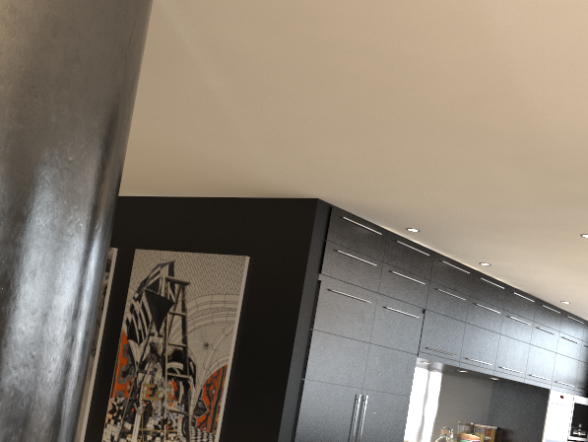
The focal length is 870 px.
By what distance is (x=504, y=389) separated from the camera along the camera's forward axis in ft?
30.8

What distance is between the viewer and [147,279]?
6.72m

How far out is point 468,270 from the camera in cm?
752

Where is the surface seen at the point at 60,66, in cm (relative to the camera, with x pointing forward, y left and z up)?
(117, 29, 19)

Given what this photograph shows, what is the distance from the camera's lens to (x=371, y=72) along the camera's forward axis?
3.47 m

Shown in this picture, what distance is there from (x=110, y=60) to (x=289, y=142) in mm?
3461

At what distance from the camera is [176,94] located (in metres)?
4.24

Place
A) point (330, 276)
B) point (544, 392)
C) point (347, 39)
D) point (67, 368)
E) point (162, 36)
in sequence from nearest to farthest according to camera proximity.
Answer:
point (67, 368) → point (347, 39) → point (162, 36) → point (330, 276) → point (544, 392)

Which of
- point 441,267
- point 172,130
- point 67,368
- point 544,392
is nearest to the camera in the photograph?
point 67,368

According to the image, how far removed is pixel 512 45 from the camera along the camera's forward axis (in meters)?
2.98

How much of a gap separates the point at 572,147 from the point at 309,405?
9.08 ft

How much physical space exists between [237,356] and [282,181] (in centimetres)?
129

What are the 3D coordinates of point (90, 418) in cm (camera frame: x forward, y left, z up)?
(681, 160, -154)

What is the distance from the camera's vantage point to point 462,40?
3023 millimetres

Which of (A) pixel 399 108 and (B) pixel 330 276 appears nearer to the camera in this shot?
(A) pixel 399 108

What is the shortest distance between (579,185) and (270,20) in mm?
2072

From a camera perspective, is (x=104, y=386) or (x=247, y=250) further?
(x=104, y=386)

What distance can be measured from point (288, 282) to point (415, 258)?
1380mm

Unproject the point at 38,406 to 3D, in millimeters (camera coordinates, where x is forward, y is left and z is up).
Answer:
(1145, 334, -243)

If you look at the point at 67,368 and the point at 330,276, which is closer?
the point at 67,368

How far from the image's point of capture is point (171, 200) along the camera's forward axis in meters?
6.80

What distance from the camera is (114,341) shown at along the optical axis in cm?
684

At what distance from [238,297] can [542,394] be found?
14.8ft
